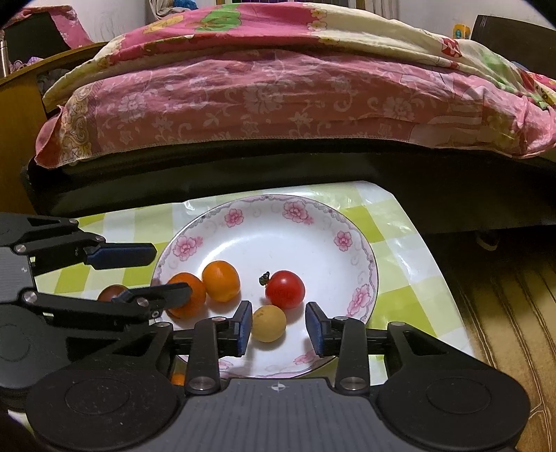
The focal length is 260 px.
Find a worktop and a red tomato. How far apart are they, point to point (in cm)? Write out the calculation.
Worktop: pixel (400, 243), depth ~ 24.4 cm
Red tomato: pixel (285, 290), depth ~ 18.6 cm
Offset across the image ~ 12.4 cm
Depth offset = 24.4 - 18.6 = 5.8 cm
Straight-line distance = sqrt(offset across the image**2 + depth offset**2) = sqrt(12.4**2 + 5.8**2) = 13.7 cm
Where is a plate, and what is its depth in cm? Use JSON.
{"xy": [348, 225], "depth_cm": 22.2}
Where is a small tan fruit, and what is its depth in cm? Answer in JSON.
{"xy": [268, 323], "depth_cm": 17.2}
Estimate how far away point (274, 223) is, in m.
0.26
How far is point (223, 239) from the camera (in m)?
0.25
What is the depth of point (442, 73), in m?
0.25
